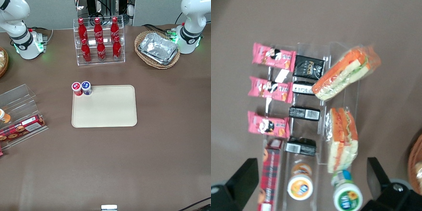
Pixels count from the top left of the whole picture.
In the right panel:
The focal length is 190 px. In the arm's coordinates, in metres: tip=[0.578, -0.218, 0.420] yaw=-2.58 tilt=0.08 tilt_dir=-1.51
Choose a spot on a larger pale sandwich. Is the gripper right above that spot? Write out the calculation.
Larger pale sandwich: pixel (343, 138)
Spot straight below the gripper: (317, 111)
Gap right in the image ≈ 0.046 m
Gap up in the image ≈ -0.037 m
Image right, in the arm's axes = (cos(yaw), sin(yaw)) = (cos(-2.58), sin(-2.58)) = (-0.846, -0.533)
Image up, in the arm's axes = (-sin(yaw), cos(yaw)) = (0.533, -0.846)
Move = gap right · image right + gap up · image up = 0.046 · (-0.846, -0.533) + (-0.037) · (0.533, -0.846) = (-0.059, 0.007) m
Target = tip + move = (0.578, -0.218) + (-0.059, 0.007) = (0.519, -0.211) m
Distance to move = √((-0.059)² + 0.007²) = 0.059 m
Lined up (within 0.02 m)? 0.059 ≥ 0.02, so no
